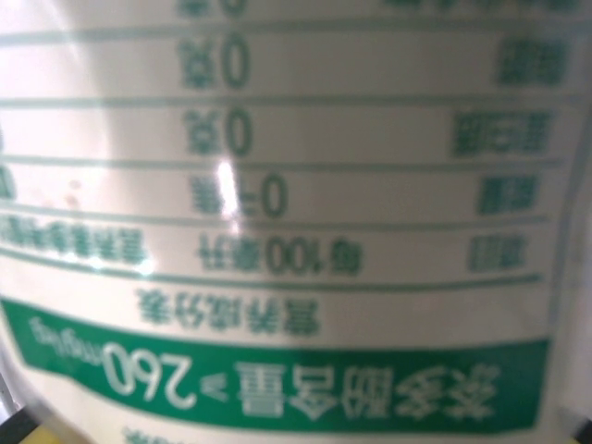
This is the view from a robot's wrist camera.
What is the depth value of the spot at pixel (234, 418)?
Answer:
5.9 cm
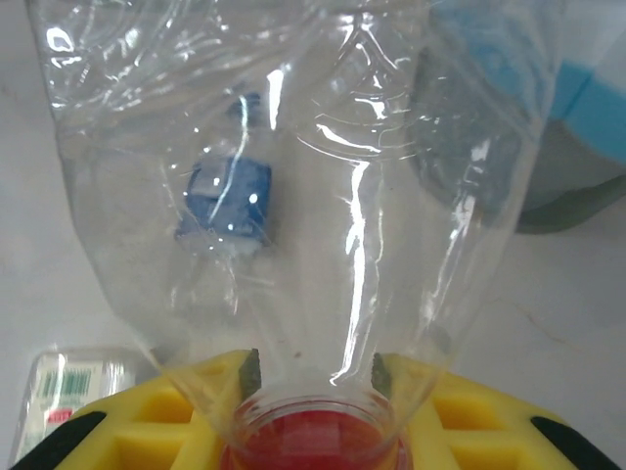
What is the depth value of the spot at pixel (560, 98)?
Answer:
19.1 cm
